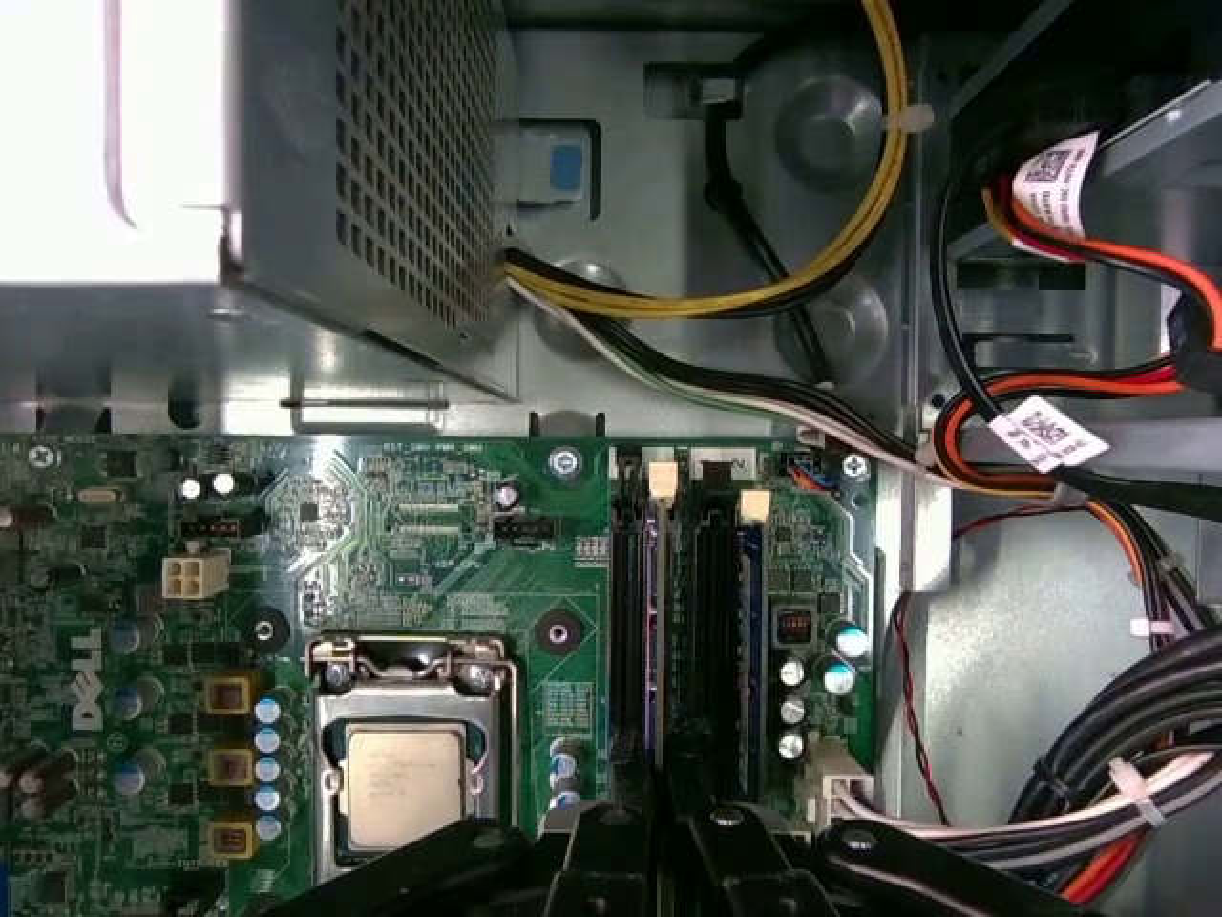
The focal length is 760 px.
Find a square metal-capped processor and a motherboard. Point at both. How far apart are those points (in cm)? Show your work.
Square metal-capped processor: at (405, 768), depth ≈ 18.7 cm
Motherboard: at (291, 658), depth ≈ 19.2 cm
Difference in the image plane ≈ 4.0 cm
Depth difference = 19.2 - 18.7 = 0.5 cm
Distance = √(difference in the image plane² + depth difference²) = √(4.0² + 0.5²) = 4.0 cm
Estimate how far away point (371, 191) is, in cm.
7.8
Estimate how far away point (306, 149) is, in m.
0.060
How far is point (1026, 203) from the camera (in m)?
0.137
